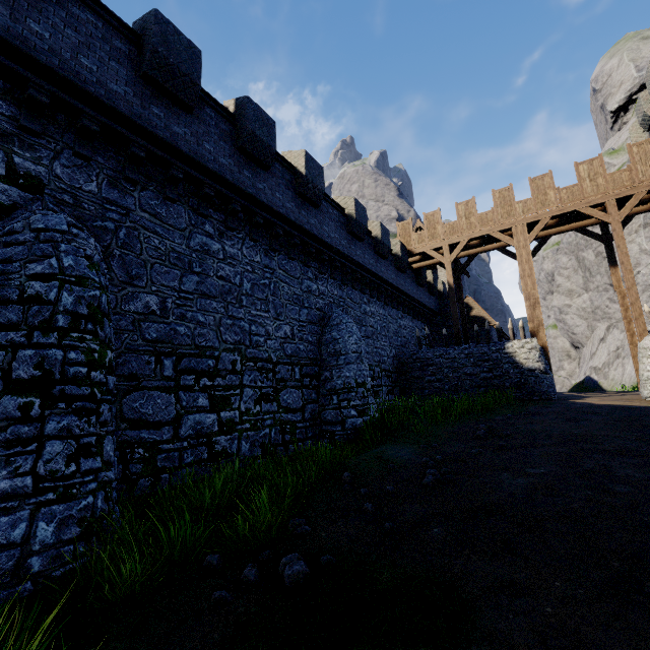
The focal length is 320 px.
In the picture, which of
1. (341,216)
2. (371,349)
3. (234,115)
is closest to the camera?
(234,115)

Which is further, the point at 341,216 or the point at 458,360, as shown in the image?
the point at 458,360

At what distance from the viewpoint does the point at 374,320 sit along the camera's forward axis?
18.4m

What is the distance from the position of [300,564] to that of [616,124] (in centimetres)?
7837

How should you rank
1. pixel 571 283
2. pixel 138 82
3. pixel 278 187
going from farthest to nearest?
1. pixel 571 283
2. pixel 278 187
3. pixel 138 82

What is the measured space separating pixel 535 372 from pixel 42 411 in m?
18.7

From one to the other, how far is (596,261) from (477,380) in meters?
39.9

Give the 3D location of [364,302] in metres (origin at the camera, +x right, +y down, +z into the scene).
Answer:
(2.12, -1.24, 17.62)

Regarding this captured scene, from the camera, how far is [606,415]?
1045cm

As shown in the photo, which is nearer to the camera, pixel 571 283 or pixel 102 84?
pixel 102 84

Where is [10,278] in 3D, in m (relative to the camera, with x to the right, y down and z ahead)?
(-4.92, -0.72, 5.08)

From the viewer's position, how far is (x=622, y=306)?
1734 centimetres

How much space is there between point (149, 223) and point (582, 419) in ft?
45.6

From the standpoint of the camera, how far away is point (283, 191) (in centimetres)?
1220

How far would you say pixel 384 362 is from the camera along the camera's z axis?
1866 centimetres

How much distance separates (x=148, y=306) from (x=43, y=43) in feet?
17.8

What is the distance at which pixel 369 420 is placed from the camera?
41.5 feet

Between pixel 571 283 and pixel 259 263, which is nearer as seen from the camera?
pixel 259 263

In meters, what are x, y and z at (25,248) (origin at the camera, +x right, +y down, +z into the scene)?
(-4.94, -1.27, 5.37)

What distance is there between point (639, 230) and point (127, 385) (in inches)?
1971

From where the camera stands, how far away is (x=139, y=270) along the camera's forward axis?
7.76 metres

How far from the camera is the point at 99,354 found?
5.65 m

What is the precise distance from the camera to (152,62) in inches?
311
